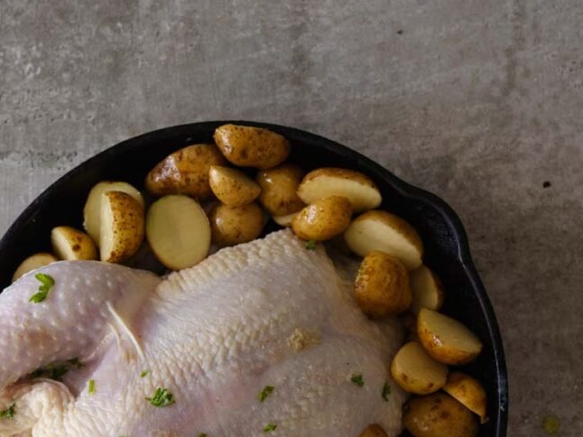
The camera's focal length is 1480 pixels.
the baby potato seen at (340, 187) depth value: 28.4 inches.
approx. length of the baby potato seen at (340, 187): 1.5 inches.
